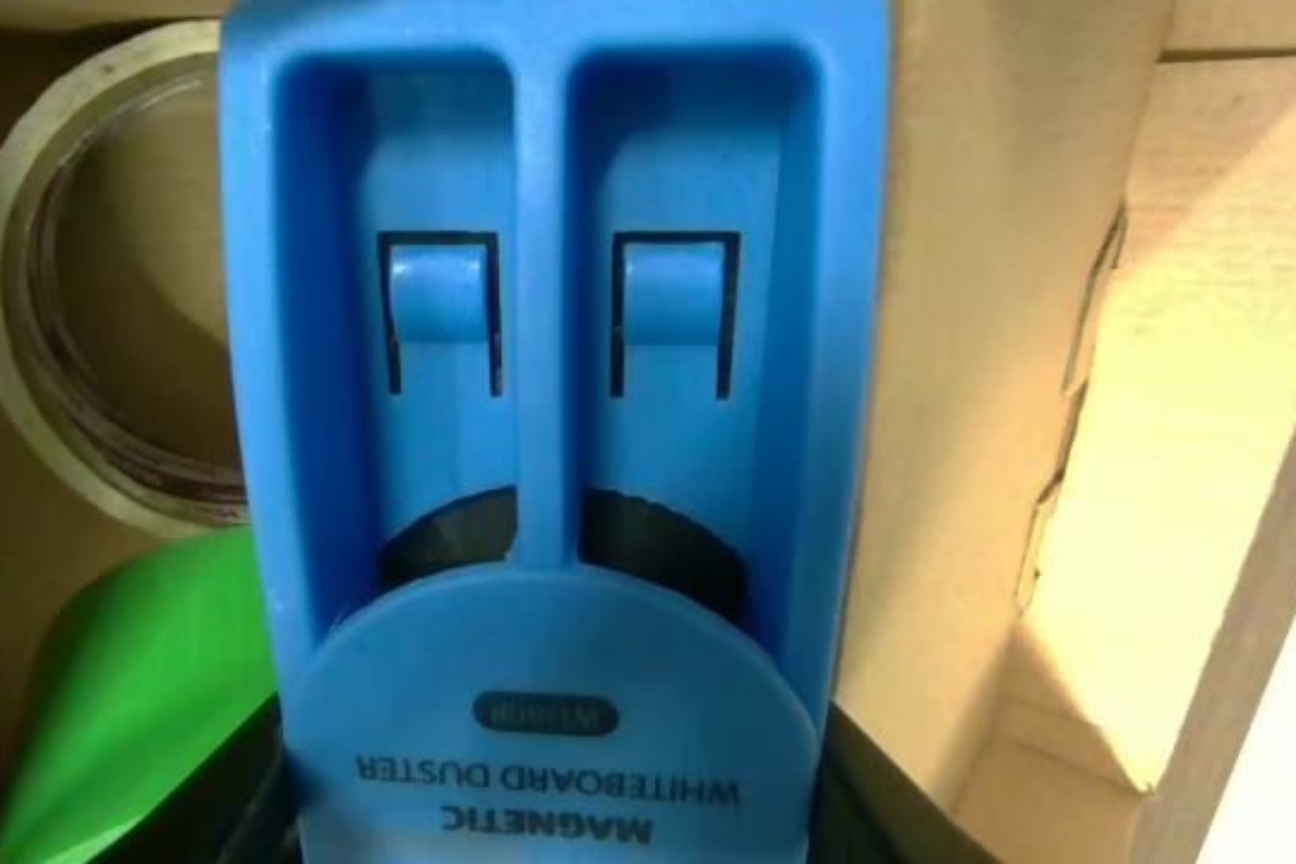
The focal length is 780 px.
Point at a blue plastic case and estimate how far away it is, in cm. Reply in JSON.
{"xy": [550, 188], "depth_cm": 6.0}
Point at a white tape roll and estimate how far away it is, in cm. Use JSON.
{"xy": [166, 490], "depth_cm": 13.9}
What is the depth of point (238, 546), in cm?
13.5
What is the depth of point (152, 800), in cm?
10.4
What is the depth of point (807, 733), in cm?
6.7
